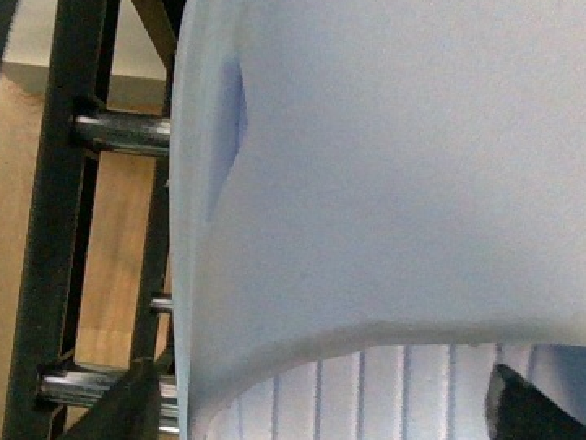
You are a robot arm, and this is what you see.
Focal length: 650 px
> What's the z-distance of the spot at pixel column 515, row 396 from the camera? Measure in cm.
8.7 centimeters
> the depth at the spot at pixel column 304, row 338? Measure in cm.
8.5 centimeters
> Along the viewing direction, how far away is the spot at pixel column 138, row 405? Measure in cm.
8.5 centimeters
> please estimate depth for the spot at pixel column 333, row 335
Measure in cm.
8.3 centimeters
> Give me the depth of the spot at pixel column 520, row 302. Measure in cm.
8.5 centimeters
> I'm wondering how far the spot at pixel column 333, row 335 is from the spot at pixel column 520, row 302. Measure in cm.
2.5 centimeters
